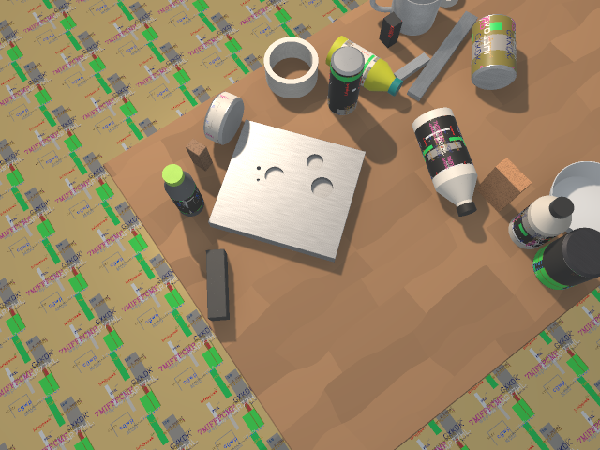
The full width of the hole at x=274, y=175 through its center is 33 mm.
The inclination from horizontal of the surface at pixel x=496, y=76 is 90°.
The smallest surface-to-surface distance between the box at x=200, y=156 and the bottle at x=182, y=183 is 41 mm.
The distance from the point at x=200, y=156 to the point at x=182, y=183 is 91 mm.
